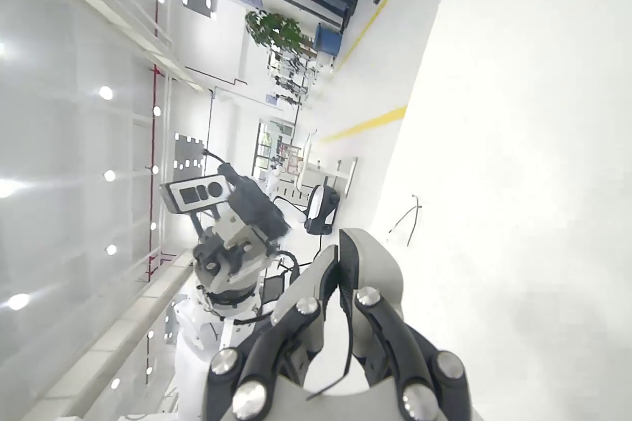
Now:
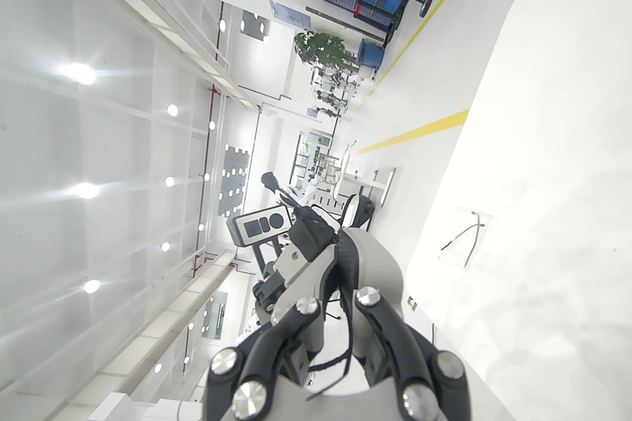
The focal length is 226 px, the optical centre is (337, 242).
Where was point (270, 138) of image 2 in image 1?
[226, 126]
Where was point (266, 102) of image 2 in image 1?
[219, 86]
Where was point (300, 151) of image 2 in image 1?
[262, 140]
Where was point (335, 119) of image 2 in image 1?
[296, 107]
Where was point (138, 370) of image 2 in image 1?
[91, 388]
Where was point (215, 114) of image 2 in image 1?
[160, 99]
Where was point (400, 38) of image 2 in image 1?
[356, 25]
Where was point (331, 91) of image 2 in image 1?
[290, 77]
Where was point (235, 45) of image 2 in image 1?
[177, 20]
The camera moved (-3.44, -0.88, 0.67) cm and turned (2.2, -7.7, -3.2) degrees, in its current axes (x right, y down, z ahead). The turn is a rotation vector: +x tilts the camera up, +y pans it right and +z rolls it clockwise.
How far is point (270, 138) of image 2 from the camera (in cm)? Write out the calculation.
In image 1: (226, 126)
Lens distortion: small
With the camera's turn undone = (226, 126) rotated by (-2.2, 7.7, 3.2) degrees = (269, 138)
Disparity in x = 269 - 270 = -1 px, too small to triangulate
Depth by eye ~ 696.3 cm
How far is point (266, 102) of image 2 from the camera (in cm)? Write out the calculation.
In image 1: (219, 86)
Lens distortion: small
With the camera's turn undone = (219, 86) rotated by (-2.2, 7.7, 3.2) degrees = (265, 101)
Disparity in x = 265 - 266 = -1 px, too small to triangulate
Depth by eye ~ 685.8 cm
